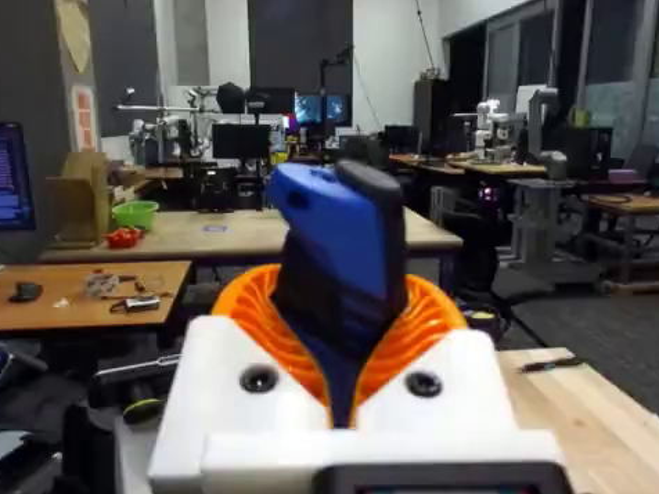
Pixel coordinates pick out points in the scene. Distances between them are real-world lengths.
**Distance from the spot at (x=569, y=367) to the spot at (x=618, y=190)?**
12.5 feet.

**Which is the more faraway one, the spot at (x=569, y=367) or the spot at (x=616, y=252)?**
The spot at (x=616, y=252).

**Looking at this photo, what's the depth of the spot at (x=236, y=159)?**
13.8 feet.

